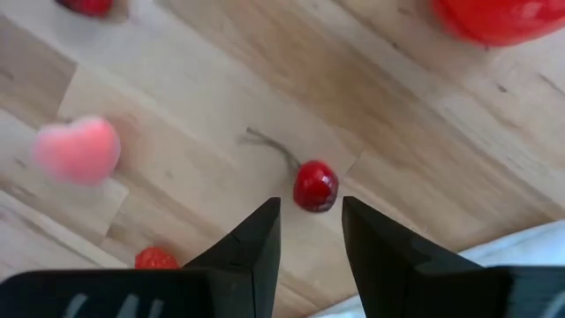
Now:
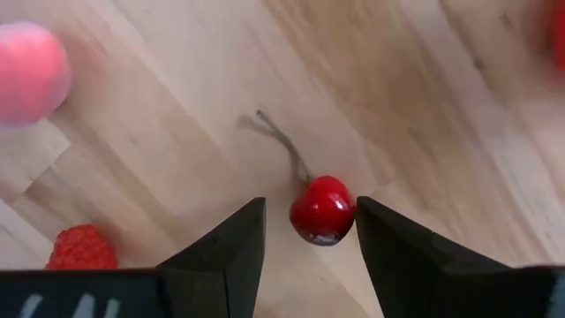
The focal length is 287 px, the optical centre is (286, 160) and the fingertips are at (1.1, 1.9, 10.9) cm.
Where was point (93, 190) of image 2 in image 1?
[151, 219]
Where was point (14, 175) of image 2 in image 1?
[96, 223]
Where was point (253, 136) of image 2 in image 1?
[251, 147]
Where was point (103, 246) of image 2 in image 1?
[167, 258]
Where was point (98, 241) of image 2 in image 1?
[163, 255]
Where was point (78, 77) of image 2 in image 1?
[124, 142]
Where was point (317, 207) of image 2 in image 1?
[309, 185]
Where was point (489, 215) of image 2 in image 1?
[452, 155]
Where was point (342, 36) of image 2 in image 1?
[292, 59]
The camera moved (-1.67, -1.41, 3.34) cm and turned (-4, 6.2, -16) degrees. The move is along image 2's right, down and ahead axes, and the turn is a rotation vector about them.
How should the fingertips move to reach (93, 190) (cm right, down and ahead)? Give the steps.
Same point in image 1: (151, 219)
Lens distortion: small
Without the rotation = (151, 219) rotated by (4, -6.2, 16) degrees = (103, 156)
Shift in y = 156 - 190 = -34 px
Pixels from centre = 156 - 160 = -4 px
Depth = (focal length * move down - pixels from centre * move ahead) / shift = (287 * (-1.41) - (-4) * 3.34) / (-34) = (-404.67 - (-13.36)) / (-34) = -391.31 / (-34) = 11.5 cm
Right of the camera ≈ -7.9 cm
Down from the camera ≈ 1.2 cm
Offset = (right, down, depth) - fingertips = (-7.9, 1.2, 11.5) - (1.1, 1.9, 10.9) = (-9.0, -0.7, 0.6) cm
Would the fingertips close on that exact spot? no
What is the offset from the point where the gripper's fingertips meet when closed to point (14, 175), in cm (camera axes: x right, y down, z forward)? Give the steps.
Same point in image 1: (96, 223)
Lens distortion: small
Without the rotation = (96, 223) rotated by (4, -6.2, 16) degrees = (41, 144)
Shift in y = 144 - 175 = -31 px
Pixels from centre = 144 - 160 = -16 px
Depth = (focal length * move down - pixels from centre * move ahead) / shift = (287 * (-1.41) - (-16) * 3.34) / (-31) = (-404.67 - (-53.44)) / (-31) = -351.23 / (-31) = 11.3 cm
Right of the camera ≈ -10.9 cm
Down from the camera ≈ 0.6 cm
Offset = (right, down, depth) - fingertips = (-10.9, 0.6, 11.3) - (1.1, 1.9, 10.9) = (-12.0, -1.3, 0.4) cm
Would the fingertips close on that exact spot? no
